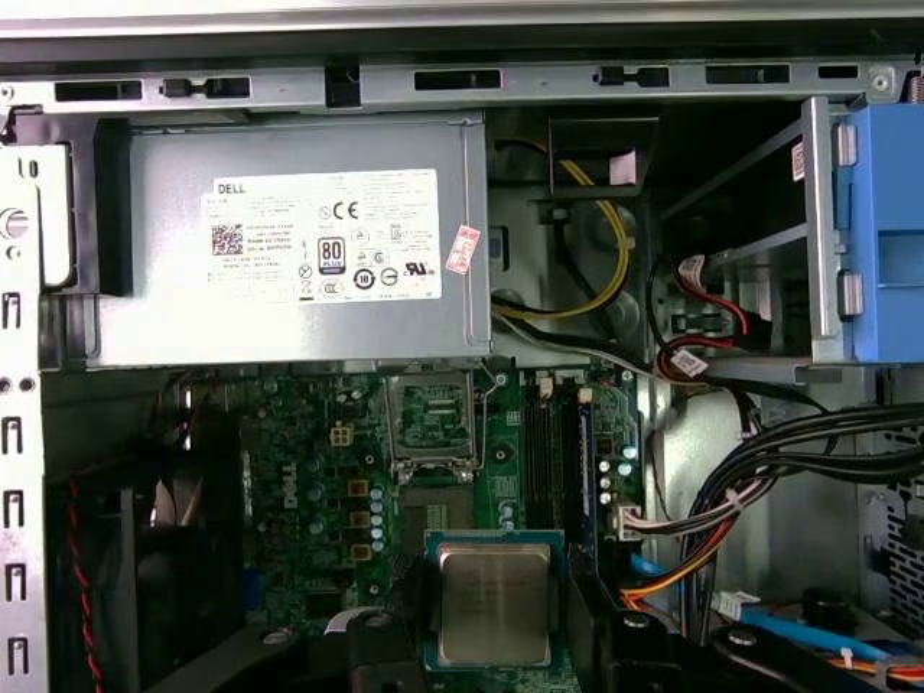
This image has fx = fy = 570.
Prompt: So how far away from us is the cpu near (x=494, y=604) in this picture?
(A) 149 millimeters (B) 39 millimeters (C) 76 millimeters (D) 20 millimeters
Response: A

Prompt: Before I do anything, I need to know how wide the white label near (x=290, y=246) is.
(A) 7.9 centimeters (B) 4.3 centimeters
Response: B

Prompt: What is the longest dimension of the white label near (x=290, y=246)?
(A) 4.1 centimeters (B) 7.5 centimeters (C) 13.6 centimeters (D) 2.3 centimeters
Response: B

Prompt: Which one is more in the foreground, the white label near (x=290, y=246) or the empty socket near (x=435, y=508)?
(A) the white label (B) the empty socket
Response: A

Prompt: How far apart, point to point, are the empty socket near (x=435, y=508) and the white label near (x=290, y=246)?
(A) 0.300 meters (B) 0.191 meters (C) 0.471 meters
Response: B

